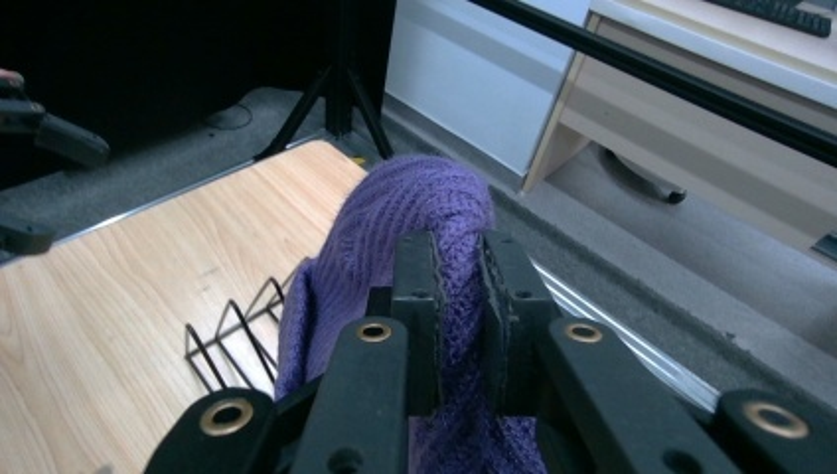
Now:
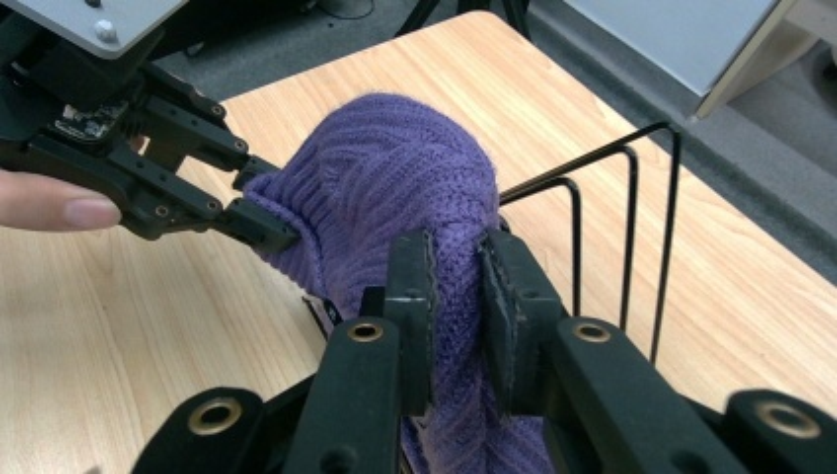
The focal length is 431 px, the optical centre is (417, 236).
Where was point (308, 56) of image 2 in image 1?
[191, 164]
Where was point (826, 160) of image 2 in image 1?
[614, 217]
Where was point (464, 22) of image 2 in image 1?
[307, 151]
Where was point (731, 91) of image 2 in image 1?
[543, 170]
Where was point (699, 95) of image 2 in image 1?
[521, 176]
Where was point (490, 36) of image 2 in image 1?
[324, 158]
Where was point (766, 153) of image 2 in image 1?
[575, 214]
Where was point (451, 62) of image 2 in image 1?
[295, 179]
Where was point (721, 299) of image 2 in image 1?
hidden
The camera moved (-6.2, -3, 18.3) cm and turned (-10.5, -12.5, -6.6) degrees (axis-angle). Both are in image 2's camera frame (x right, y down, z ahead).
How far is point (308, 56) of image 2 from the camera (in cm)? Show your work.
In image 1: (191, 164)
Lens distortion: small
Corrected for the turn = (191, 164) rotated by (10.5, 12.5, 6.6) degrees = (305, 69)
Shift in y = 69 - 56 = 13 px
Pixels from centre = 69 - 236 = -167 px
Depth = (focal length * move down - pixels from centre * move ahead) / shift = (431 * (-3) - (-167) * 18.3) / 13 = (-1293 - (-3056.1)) / 13 = 1763.1 / 13 = 135.6 cm
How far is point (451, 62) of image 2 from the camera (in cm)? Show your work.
In image 1: (295, 179)
Lens distortion: small
Corrected for the turn = (295, 179) rotated by (10.5, 12.5, 6.6) degrees = (401, 91)
Shift in x = 401 - 451 = -50 px
Pixels from centre = 401 - 417 = -16 px
Depth = (focal length * move right - pixels from centre * move ahead) / shift = (431 * (-6.2) - (-16) * 18.3) / (-50) = (-2672.2 - (-292.8)) / (-50) = -2379.4 / (-50) = 47.6 cm
